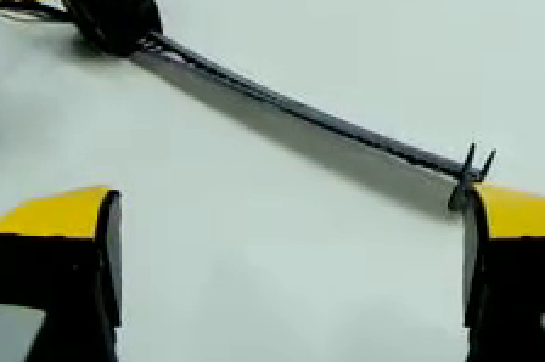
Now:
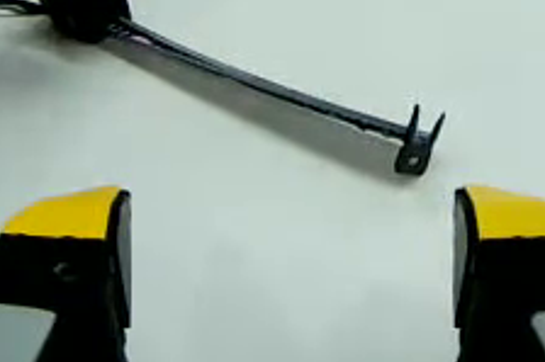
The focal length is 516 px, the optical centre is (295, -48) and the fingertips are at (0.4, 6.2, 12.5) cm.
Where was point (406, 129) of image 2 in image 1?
[461, 167]
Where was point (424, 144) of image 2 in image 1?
[473, 179]
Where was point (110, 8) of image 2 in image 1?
[141, 21]
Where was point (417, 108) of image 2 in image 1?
[473, 146]
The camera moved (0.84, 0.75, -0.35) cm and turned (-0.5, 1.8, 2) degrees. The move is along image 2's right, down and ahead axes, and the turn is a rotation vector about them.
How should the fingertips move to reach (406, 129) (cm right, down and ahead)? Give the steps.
In image 1: (461, 167)
Lens distortion: too large to triangulate
Depth by eye ≈ 17.8 cm
Right of the camera ≈ 4.1 cm
Down from the camera ≈ 6.5 cm
Offset = (right, down, depth) - fingertips = (4.1, 6.5, 17.8) - (0.4, 6.2, 12.5) = (3.7, 0.3, 5.3) cm
Between the fingers? no
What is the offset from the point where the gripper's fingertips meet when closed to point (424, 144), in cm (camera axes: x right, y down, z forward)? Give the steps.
In image 1: (473, 179)
Lens distortion: too large to triangulate
Depth by eye ≈ 17.7 cm
Right of the camera ≈ 4.8 cm
Down from the camera ≈ 7.1 cm
Offset = (right, down, depth) - fingertips = (4.8, 7.1, 17.7) - (0.4, 6.2, 12.5) = (4.4, 0.9, 5.2) cm
Between the fingers? no
